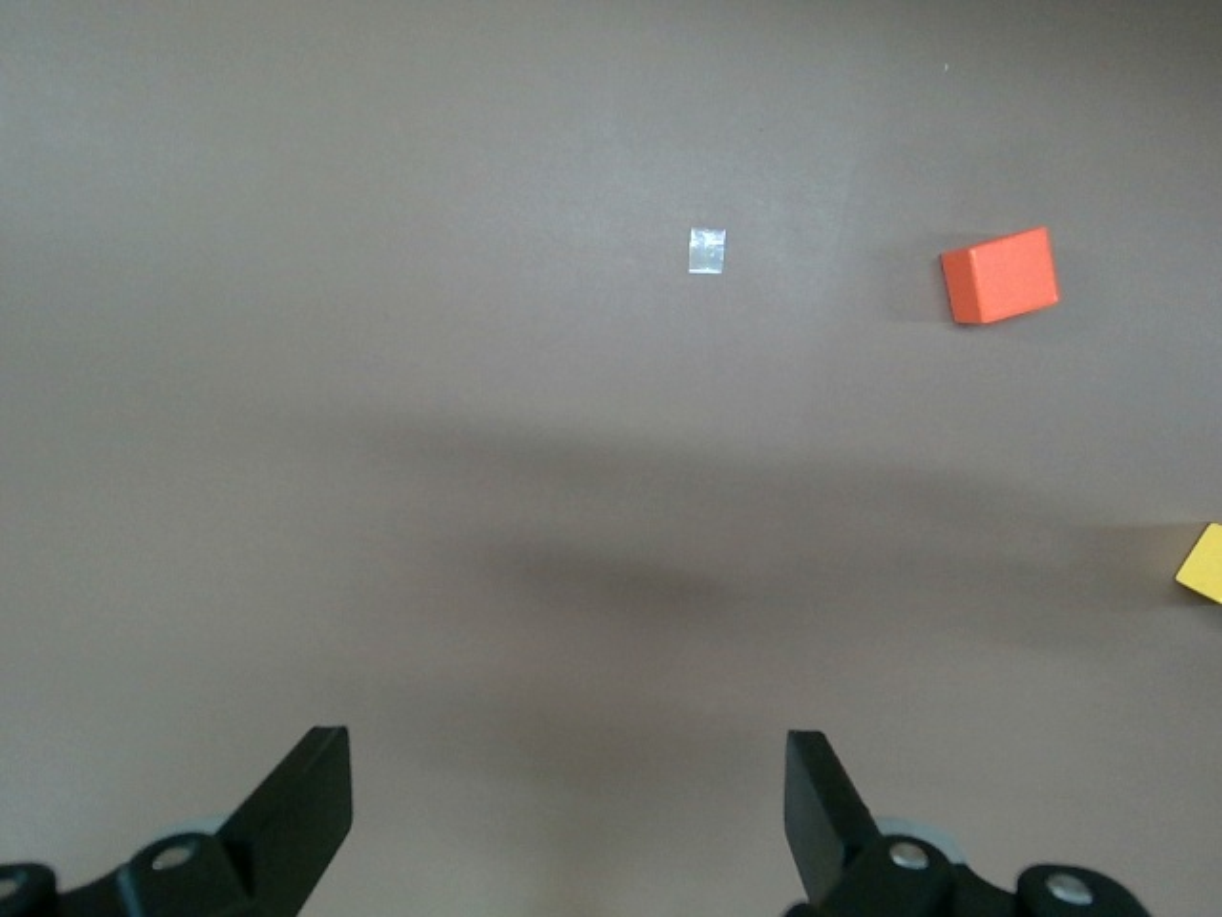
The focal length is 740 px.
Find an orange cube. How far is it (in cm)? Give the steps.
Location: (999, 277)
Edges: (991, 239), (1011, 315)
Size in pixels = sqrt((1011 - 991)^2 + (315 - 239)^2) = 79 px
Physical size: about 5.0 cm
Distance = focal length * physical size / size in pixels = 740 * 5.0 / 79 = 46.8 cm
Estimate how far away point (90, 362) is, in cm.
55.4
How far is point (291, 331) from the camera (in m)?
0.54
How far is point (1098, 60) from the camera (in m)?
0.48
